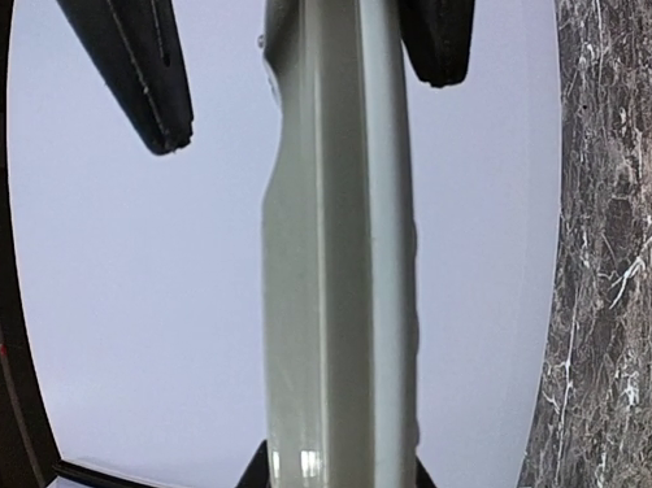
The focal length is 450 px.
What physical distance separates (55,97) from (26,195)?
19.1cm

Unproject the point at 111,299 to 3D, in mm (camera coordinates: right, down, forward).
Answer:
(-371, 99, 708)

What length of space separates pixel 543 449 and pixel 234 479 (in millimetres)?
541

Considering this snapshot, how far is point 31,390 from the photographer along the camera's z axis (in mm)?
2244

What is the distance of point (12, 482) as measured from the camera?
2.226m

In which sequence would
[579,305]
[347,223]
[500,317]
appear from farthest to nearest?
[500,317]
[579,305]
[347,223]

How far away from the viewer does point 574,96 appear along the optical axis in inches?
18.44

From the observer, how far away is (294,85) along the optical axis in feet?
0.212

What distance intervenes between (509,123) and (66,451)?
1.075m

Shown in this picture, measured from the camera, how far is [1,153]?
199.8 cm

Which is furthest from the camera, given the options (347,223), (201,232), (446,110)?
(201,232)

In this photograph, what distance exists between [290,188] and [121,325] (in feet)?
2.474

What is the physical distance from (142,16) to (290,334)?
0.171 feet

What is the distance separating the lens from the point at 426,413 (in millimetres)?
666

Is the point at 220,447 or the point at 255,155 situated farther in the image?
the point at 220,447

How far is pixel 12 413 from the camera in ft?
7.426

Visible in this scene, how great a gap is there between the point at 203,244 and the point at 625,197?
56.7 centimetres

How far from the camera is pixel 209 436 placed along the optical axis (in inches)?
28.84

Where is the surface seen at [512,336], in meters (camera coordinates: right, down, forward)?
(0.279, 0.142, 0.621)

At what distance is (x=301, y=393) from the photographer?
2.42 inches

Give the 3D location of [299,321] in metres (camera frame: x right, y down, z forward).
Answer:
(-0.004, 0.011, 0.063)

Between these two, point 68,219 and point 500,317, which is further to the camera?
point 68,219

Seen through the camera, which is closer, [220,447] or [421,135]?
[421,135]
